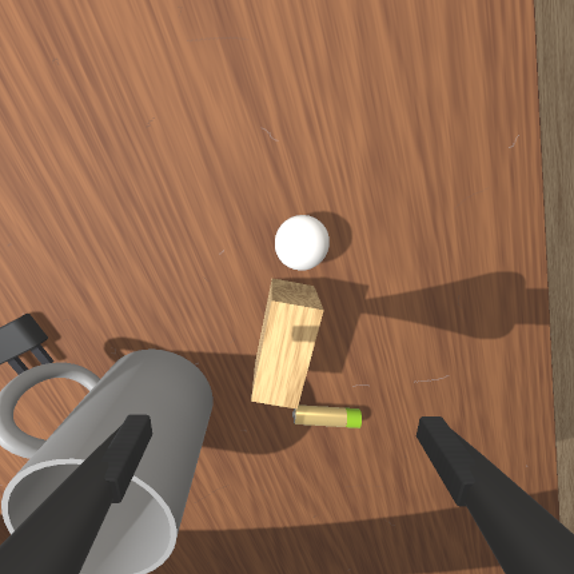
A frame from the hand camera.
Q: Does the end effector have to travel left to line up with the ball?
A: nope
Q: Looking at this frame, how far are the fingertips from the mug?
A: 84 mm
Q: Is the gripper to the left of the battery in the image?
A: yep
